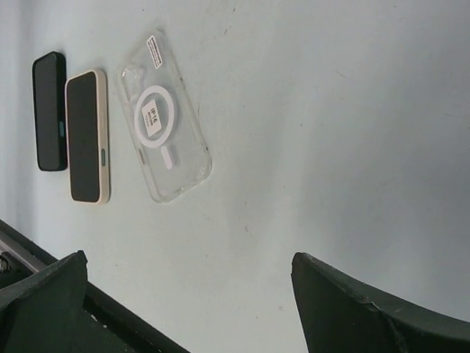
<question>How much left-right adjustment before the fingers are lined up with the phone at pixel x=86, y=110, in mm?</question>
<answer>left: 118</answer>
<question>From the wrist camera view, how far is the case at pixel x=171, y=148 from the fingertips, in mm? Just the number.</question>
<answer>187</answer>
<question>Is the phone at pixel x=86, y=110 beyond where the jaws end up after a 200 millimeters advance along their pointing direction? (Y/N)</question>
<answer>Y</answer>
